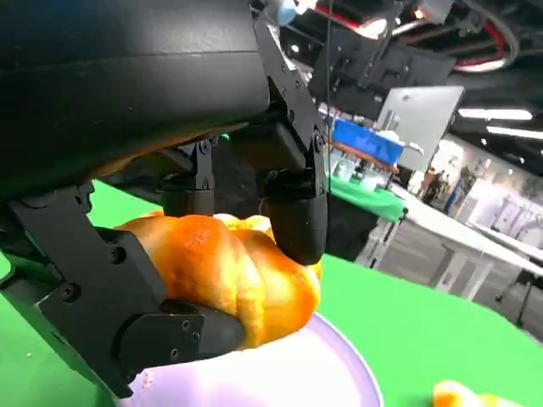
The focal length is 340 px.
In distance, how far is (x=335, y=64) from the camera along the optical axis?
2.38 m

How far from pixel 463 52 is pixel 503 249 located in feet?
17.12

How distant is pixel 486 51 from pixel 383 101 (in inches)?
159.48

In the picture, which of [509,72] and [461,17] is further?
[509,72]

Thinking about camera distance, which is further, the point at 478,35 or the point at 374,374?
the point at 478,35

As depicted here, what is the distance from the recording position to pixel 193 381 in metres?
0.22

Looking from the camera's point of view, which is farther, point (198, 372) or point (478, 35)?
point (478, 35)

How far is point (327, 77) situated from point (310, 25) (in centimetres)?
357.2

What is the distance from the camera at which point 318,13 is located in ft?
17.27

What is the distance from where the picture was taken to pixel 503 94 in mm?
5185

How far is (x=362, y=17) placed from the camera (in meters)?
5.51

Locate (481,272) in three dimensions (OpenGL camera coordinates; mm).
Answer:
(1332, -442, -2148)

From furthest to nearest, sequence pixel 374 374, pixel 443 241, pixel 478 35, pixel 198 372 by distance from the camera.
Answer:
pixel 478 35, pixel 443 241, pixel 374 374, pixel 198 372

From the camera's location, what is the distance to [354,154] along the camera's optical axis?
1077mm

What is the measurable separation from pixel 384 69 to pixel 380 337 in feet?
7.28

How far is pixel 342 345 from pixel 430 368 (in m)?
0.13

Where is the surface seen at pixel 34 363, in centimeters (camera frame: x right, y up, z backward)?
(-13.9, -9.2, -19.0)

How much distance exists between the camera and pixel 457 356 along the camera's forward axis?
394 mm

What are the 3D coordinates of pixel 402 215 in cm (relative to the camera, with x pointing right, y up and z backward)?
(39.9, -3.5, -105.4)

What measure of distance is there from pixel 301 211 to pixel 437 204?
20.536 feet

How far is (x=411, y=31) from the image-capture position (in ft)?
18.05

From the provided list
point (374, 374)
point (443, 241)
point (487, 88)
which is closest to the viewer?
point (374, 374)

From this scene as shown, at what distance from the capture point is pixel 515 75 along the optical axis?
5.07 metres
